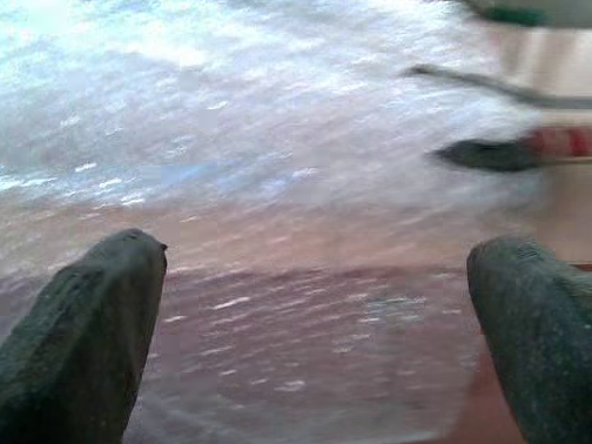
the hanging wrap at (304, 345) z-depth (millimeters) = 228
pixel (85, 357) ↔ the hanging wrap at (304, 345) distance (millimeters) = 174
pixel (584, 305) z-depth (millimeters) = 66
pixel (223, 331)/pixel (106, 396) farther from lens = pixel (223, 331)
